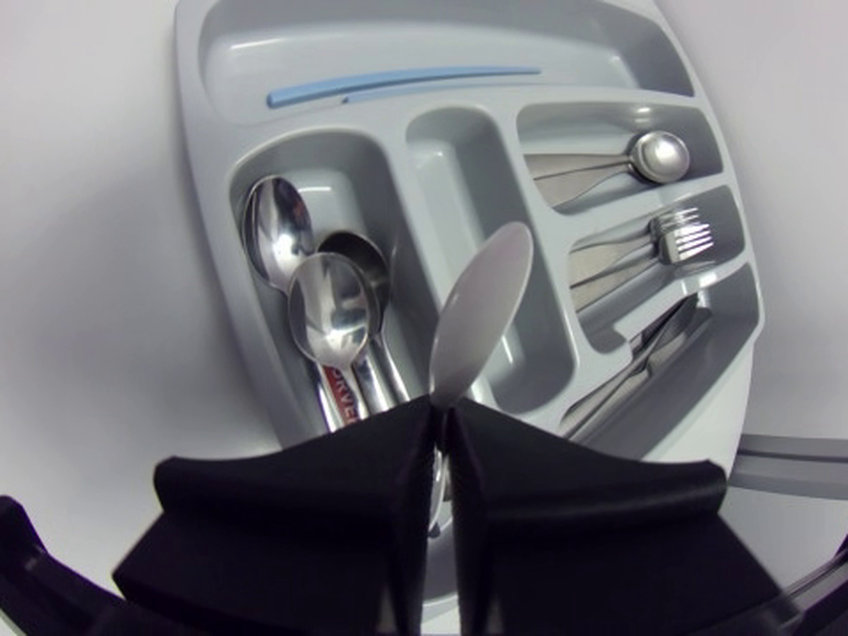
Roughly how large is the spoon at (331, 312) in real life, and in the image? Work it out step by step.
True size ≈ 3.7 cm
Edges: (313, 360), (351, 261)
Size in the image = sqrt((351 - 313)^2 + (360 - 261)^2) = 106 px
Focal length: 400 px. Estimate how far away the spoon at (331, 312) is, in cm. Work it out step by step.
Depth = focal length * true size / size in the image = 400 * 3.7 / 106 = 14.0 cm
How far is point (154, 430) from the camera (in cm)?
12.0
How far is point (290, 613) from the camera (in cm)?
3.1
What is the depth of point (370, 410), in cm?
15.5
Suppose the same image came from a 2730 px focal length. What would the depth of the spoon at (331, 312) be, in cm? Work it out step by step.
Depth = focal length * true size / size in the image = 2730 * 3.7 / 106 = 95.3 cm
